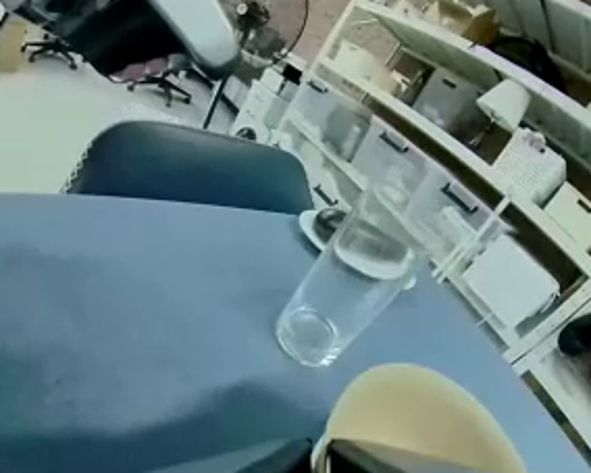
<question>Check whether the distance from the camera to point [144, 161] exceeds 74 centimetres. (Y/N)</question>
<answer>N</answer>
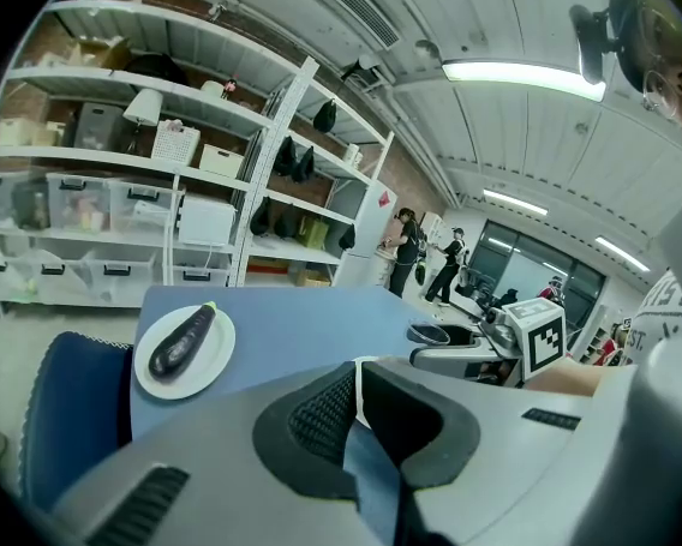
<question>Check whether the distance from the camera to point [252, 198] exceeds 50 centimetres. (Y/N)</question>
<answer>Y</answer>
